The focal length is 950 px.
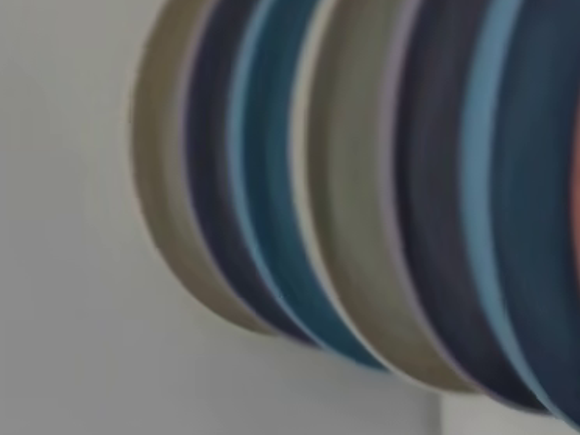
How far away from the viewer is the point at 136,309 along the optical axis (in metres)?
0.44

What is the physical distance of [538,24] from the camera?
255 mm

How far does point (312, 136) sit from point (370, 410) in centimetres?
24.4

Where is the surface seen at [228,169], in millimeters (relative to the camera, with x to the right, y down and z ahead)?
(-22, -18, 349)

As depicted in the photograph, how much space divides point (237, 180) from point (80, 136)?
0.395 feet

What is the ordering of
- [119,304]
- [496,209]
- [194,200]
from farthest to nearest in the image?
[119,304], [194,200], [496,209]

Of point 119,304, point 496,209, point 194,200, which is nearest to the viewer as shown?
point 496,209

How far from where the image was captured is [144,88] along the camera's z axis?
38.7 cm

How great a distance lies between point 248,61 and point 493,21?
3.73 inches

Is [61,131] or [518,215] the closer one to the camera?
[518,215]

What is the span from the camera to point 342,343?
346 mm

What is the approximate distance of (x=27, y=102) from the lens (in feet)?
1.35

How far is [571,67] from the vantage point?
257 mm

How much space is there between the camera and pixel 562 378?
0.880ft

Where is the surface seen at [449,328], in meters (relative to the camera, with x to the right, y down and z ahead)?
(0.048, 0.034, 0.288)

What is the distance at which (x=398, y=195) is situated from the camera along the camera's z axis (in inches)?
11.00

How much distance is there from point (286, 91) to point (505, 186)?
98 millimetres

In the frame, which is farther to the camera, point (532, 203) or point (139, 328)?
point (139, 328)

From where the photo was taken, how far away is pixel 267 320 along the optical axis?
378 millimetres

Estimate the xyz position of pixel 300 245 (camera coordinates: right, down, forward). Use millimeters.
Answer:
(3, 10, 327)

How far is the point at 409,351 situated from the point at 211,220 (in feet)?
0.30

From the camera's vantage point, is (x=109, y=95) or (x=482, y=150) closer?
(x=482, y=150)

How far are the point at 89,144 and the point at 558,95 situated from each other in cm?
23.3
